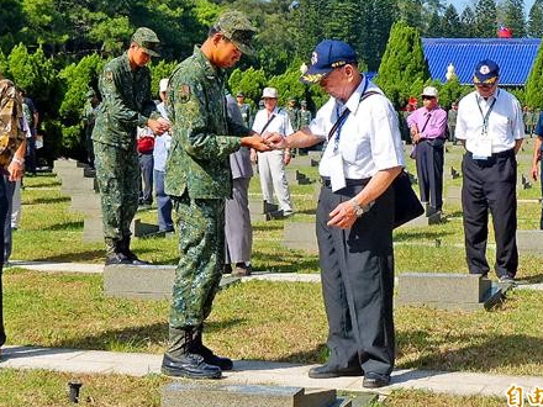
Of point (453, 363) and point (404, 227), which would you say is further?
point (404, 227)

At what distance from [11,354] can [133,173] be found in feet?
11.1

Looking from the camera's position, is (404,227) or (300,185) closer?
(404,227)

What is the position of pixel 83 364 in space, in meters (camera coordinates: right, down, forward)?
(-1.18, 1.01, 7.61)

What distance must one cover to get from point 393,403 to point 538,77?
1483 centimetres

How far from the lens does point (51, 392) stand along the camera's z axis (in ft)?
22.1

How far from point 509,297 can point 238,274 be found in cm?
258

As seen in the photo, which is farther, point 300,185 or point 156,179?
point 300,185

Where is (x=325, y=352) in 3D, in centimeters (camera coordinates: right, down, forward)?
(35, 98, 805)

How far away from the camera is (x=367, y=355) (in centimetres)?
707

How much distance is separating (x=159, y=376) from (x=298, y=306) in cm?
288

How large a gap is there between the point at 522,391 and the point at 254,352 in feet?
6.42

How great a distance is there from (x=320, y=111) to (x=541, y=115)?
7341 mm

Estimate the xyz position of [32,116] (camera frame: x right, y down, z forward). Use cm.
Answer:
(-370, -135, 1885)

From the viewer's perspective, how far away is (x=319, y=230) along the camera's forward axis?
725cm

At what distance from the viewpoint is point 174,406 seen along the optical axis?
5723mm

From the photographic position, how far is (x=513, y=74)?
17944mm

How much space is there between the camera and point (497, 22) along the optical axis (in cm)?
1552

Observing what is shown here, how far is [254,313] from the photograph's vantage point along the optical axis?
375 inches

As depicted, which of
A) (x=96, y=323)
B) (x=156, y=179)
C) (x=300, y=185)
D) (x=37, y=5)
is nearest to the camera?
(x=96, y=323)

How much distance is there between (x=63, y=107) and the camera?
2959 centimetres

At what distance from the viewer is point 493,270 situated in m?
12.4

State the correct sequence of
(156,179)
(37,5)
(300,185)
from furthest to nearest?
(37,5) → (300,185) → (156,179)
